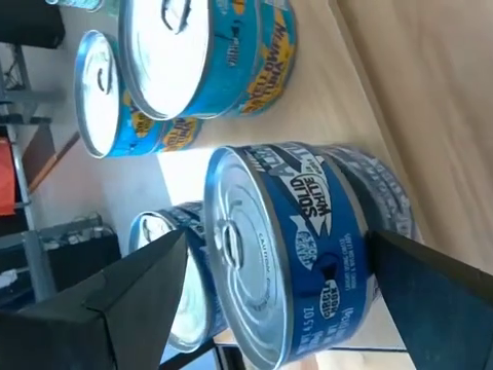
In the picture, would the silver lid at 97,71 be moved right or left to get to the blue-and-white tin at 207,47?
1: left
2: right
2
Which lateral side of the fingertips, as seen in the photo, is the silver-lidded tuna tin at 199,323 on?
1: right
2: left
2
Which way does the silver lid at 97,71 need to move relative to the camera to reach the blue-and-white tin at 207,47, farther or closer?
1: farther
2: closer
2
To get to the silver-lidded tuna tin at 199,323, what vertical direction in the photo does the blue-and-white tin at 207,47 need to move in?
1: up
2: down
2
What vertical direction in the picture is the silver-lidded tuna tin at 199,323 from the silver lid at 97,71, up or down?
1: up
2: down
2
